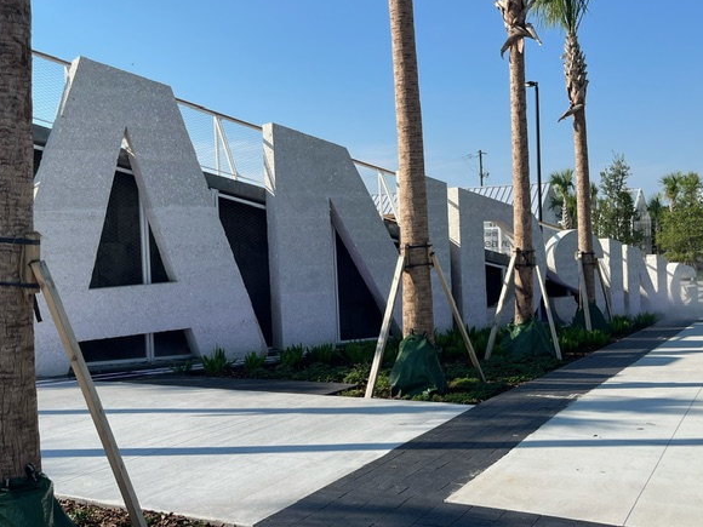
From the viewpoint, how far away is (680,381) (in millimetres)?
10715

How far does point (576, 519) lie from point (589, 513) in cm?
17

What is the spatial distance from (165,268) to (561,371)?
7.07 meters

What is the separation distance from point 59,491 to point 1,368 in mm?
2245

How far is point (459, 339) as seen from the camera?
14309mm

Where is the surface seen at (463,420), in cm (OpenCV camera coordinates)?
(124, 175, 820)

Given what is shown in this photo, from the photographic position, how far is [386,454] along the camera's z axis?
6835 millimetres

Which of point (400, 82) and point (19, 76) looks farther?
point (400, 82)

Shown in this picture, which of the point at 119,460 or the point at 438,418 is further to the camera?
the point at 438,418

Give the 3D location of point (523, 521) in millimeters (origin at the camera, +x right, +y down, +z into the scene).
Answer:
(1164, 1752, 5018)

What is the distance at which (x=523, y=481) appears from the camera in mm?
5890

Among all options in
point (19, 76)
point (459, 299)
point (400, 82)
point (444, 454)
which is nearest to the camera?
point (19, 76)

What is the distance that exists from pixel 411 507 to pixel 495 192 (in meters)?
43.9

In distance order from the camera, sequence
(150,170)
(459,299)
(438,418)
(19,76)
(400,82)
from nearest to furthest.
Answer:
1. (19,76)
2. (438,418)
3. (400,82)
4. (150,170)
5. (459,299)

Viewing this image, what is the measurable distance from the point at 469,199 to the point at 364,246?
4183 millimetres

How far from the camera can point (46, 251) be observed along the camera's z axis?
1137 cm

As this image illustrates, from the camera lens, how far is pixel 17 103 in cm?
423

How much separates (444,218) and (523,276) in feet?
11.8

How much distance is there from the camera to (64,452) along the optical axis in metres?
7.18

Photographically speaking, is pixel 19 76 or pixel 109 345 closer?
pixel 19 76

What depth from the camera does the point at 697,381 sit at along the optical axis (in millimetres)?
10664

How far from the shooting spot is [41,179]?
11.3 meters

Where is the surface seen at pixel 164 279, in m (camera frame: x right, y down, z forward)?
(-3.40, 0.29, 13.50)
